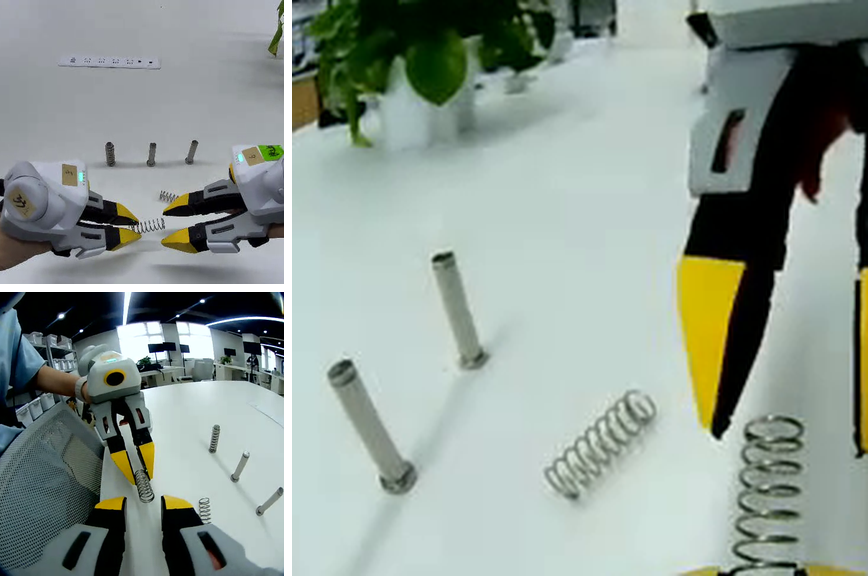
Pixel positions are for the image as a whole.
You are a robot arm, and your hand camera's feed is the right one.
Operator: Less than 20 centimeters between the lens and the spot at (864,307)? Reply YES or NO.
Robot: YES
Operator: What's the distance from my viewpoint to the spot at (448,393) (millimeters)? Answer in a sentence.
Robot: From where the picture was taken, the spot at (448,393) is about 258 millimeters away.
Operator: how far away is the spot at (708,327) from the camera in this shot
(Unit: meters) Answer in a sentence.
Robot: The spot at (708,327) lies at roughly 0.146 meters from the camera.
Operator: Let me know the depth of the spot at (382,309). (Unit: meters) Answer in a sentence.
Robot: The estimated depth of the spot at (382,309) from the camera is 0.337 meters.
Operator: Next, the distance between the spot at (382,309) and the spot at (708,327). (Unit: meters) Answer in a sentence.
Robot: The direct distance between the spot at (382,309) and the spot at (708,327) works out to 0.253 meters.
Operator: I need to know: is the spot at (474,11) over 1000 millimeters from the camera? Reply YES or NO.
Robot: NO
